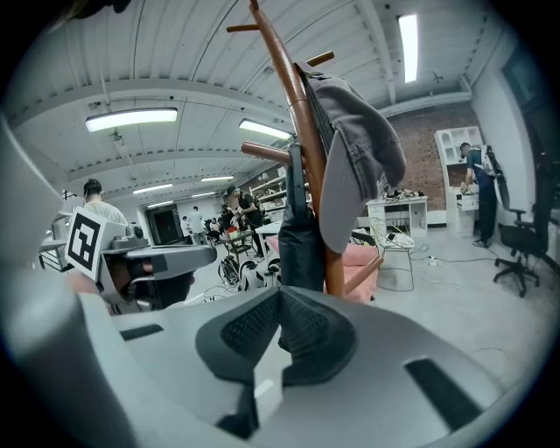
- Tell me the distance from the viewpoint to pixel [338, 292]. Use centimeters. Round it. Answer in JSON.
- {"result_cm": 19}
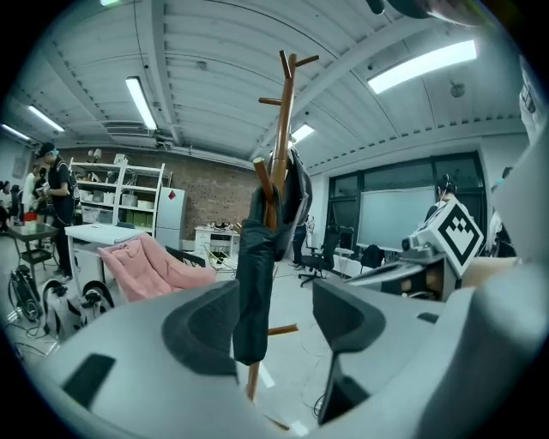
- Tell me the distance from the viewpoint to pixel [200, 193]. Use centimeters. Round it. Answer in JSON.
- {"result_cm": 293}
